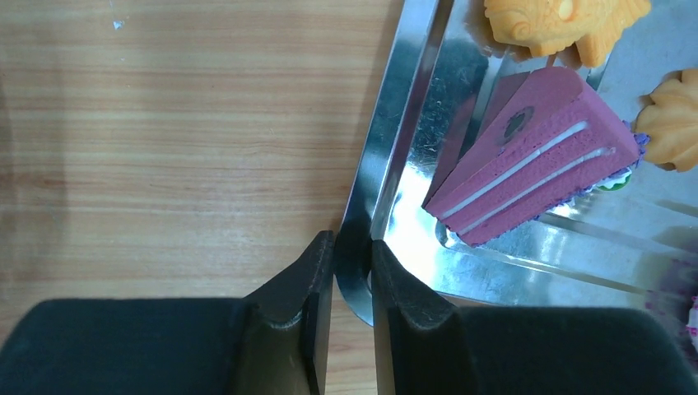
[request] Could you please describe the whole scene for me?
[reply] A shiny metal tray holding a pink-purple cake slice and some golden-brown, cookie-like items sits on a light wooden surface. Two dark gripper fingers reach in from the bottom, close to a corner of the tray.
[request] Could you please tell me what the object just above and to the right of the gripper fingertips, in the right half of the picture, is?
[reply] It is a pink-purple slice of cake, possibly a toy, with white layers.
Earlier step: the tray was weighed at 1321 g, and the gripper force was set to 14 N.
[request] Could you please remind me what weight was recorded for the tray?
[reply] The tray's recorded weight was 1321 g.
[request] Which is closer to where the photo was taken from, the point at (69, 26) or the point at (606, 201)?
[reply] the point at (69, 26)
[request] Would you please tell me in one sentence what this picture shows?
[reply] A dark two-fingered gripper is at the edge of a metal tray of cake and cookie-like items on a wooden surface.
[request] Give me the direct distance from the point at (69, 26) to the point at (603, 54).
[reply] 20.1 cm
